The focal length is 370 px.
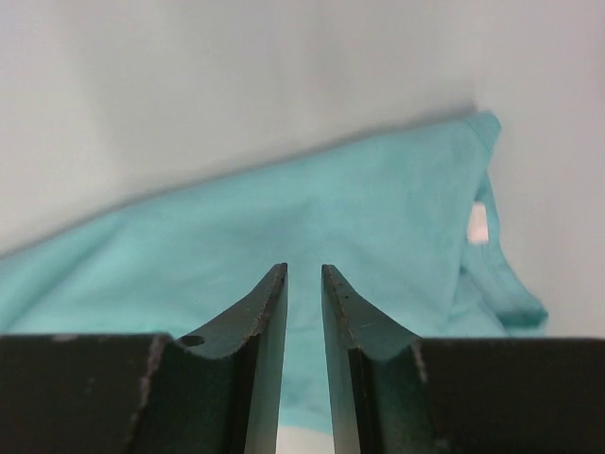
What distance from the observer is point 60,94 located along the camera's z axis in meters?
0.259

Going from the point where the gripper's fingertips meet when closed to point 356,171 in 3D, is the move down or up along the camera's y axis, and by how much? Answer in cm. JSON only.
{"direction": "up", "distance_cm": 5.5}

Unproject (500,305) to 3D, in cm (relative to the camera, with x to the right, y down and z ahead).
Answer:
(14.0, 5.4, 25.7)

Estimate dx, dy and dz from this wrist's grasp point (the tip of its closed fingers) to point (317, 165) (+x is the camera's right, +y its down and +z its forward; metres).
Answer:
(0.011, -0.060, 0.095)

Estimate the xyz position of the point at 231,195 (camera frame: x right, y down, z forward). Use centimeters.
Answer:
(-5.1, -2.4, 25.8)

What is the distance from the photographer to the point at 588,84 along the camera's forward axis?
0.208 meters

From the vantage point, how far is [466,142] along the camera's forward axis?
0.736 ft

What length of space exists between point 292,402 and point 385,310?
0.377 feet

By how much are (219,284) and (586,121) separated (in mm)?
264

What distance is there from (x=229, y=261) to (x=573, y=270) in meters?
0.240

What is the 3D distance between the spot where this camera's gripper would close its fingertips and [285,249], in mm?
117

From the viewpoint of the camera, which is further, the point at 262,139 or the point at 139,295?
the point at 139,295

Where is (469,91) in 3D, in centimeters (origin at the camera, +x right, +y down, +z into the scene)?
(10.0, -8.3, 21.6)

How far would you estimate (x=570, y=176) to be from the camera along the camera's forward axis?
22.5cm

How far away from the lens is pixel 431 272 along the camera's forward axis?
0.256m

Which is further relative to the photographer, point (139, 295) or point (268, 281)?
point (139, 295)

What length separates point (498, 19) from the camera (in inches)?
8.00

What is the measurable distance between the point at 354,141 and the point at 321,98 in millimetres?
34

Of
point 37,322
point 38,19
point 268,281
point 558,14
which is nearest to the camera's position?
point 268,281

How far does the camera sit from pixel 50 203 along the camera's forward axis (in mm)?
283

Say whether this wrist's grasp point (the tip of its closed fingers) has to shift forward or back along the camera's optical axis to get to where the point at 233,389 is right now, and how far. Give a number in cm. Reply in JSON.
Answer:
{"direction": "back", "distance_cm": 9.9}

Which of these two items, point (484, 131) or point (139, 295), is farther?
point (139, 295)

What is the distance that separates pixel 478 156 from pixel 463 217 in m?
0.040

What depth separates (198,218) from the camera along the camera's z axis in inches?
10.47

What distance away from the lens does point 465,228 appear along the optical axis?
243 mm

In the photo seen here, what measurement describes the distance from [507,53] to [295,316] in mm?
221

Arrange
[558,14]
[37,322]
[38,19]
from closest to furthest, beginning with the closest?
[558,14], [38,19], [37,322]
